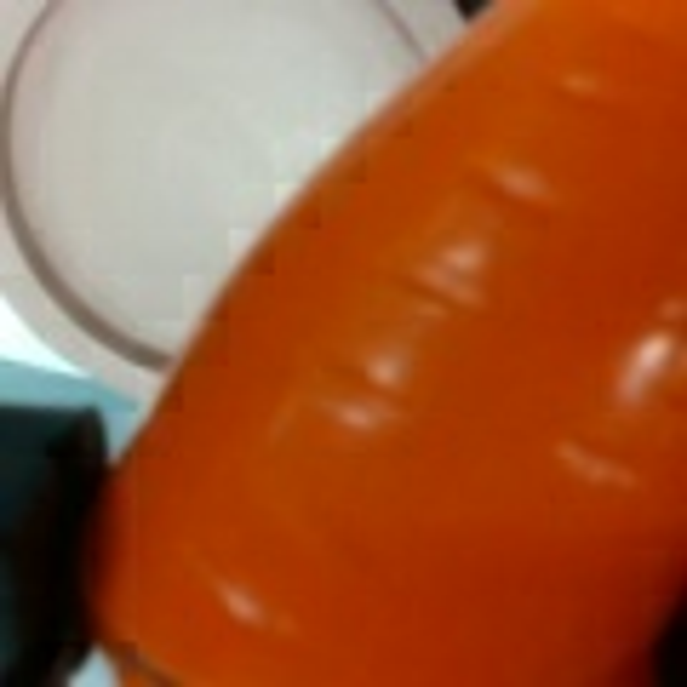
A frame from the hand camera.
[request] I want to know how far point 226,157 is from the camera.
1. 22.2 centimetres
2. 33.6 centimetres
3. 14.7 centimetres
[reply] 1. 22.2 centimetres
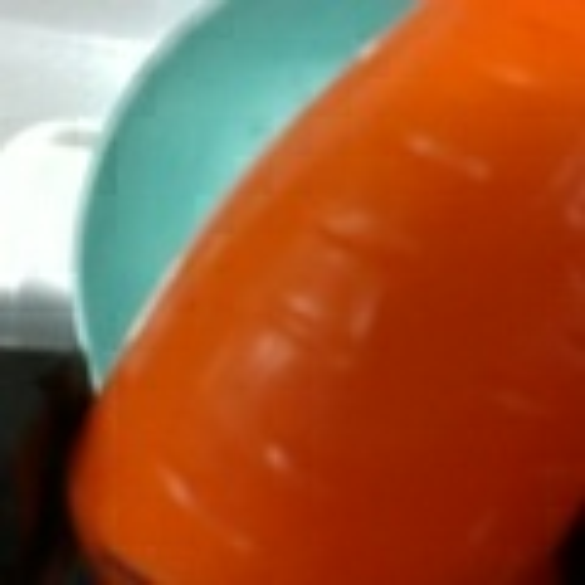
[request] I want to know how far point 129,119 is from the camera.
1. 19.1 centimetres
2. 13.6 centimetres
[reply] 2. 13.6 centimetres
